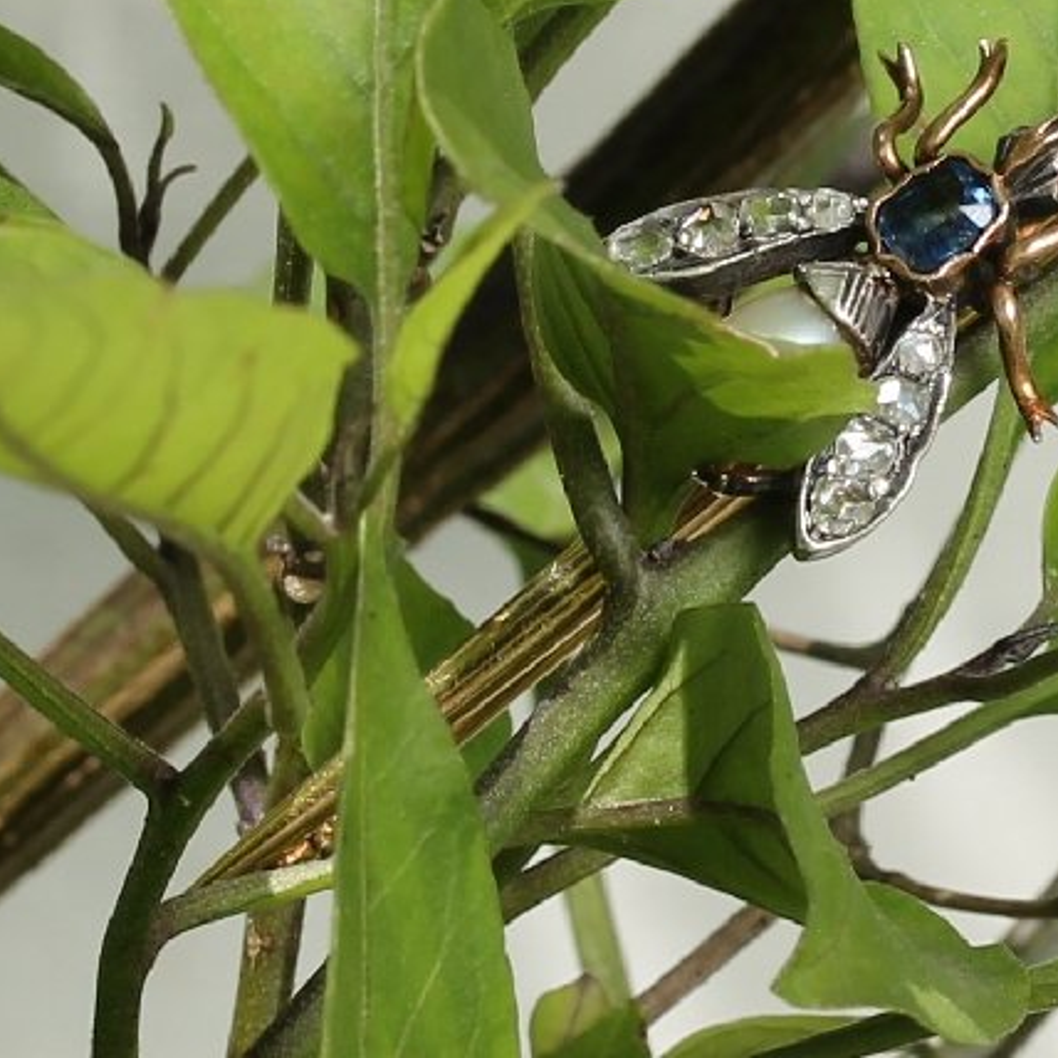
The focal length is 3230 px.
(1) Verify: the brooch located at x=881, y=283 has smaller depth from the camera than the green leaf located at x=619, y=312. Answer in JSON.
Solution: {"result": false}
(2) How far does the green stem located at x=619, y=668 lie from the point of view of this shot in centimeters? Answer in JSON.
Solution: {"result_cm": 13.4}
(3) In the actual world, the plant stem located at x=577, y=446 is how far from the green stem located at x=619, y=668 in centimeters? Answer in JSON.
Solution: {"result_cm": 1.1}
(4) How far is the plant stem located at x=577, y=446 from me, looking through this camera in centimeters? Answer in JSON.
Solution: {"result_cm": 12.9}
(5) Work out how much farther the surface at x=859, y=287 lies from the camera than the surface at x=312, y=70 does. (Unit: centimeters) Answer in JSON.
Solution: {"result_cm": 2.5}
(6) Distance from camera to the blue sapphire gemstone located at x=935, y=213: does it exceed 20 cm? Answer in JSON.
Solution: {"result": false}
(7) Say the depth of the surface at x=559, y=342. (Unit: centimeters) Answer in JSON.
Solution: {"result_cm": 13.1}
